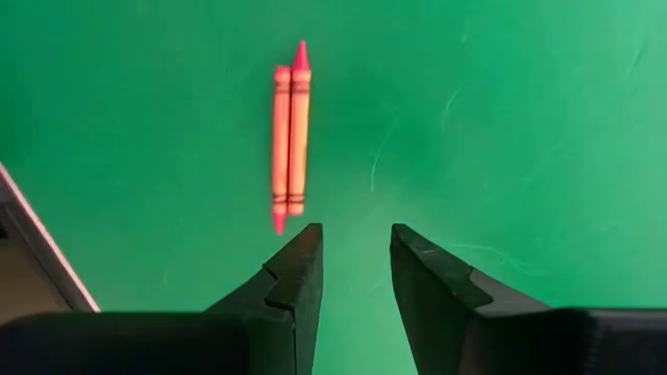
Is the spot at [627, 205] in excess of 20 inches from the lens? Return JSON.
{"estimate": false}

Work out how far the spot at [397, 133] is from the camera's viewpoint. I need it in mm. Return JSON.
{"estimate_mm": 185}

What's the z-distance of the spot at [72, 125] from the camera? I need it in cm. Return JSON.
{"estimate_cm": 19.1}

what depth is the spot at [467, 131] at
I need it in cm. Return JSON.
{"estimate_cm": 18.3}

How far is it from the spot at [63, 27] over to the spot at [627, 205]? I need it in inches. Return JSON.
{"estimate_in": 12.8}

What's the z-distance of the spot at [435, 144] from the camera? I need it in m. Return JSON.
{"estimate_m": 0.185}

